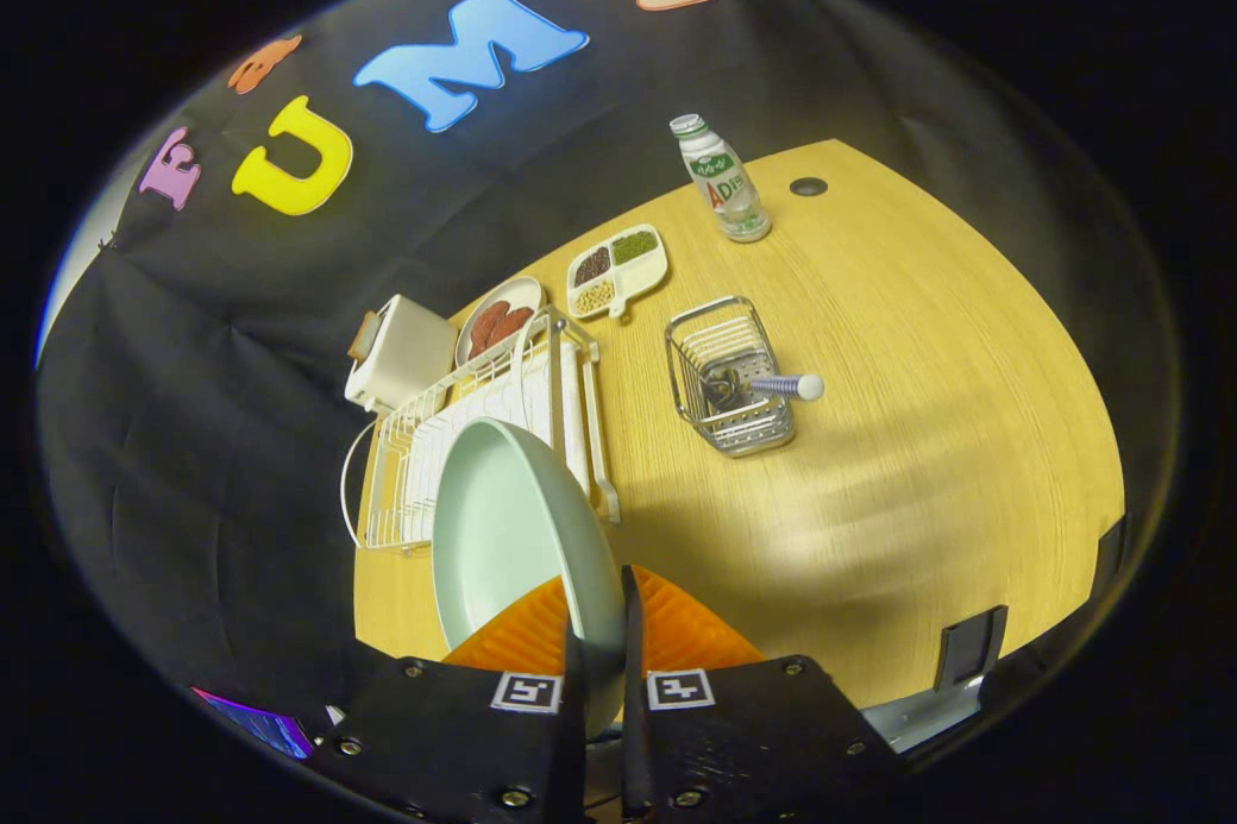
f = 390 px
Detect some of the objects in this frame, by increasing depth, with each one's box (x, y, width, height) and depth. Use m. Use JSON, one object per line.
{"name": "white and green bottle", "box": [670, 114, 102, 129], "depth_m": 0.308}
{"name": "purple white handled utensil", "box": [704, 369, 120, 42], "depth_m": 0.331}
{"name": "metal wire basket", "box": [665, 296, 130, 161], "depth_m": 0.378}
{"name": "white divided plate", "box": [565, 224, 103, 95], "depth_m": 0.479}
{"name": "white dish rack", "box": [340, 306, 281, 245], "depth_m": 0.480}
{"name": "white toaster", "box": [345, 295, 113, 119], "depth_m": 0.594}
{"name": "white divided plate", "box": [454, 276, 91, 91], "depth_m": 0.622}
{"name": "plate of sausages", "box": [454, 276, 92, 91], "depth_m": 0.639}

